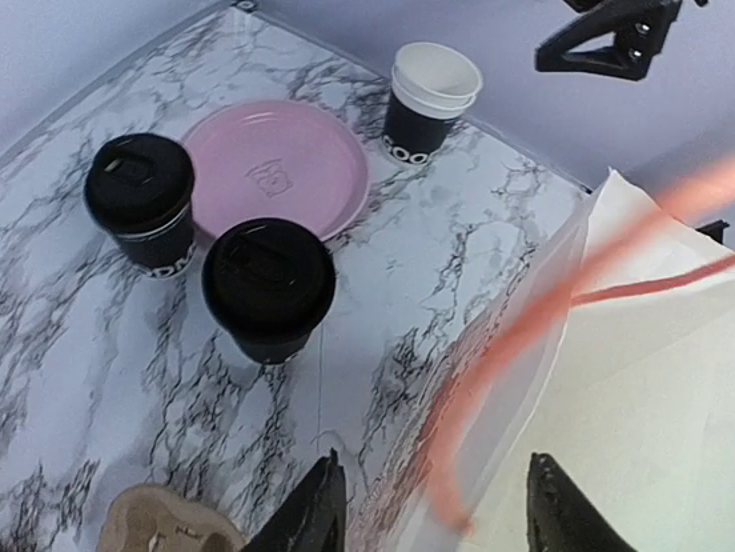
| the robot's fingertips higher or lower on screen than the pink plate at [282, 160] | Lower |
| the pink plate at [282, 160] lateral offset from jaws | Left by 16.1 cm |
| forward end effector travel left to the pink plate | 39.0 cm |
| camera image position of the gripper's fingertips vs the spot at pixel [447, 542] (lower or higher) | Higher |
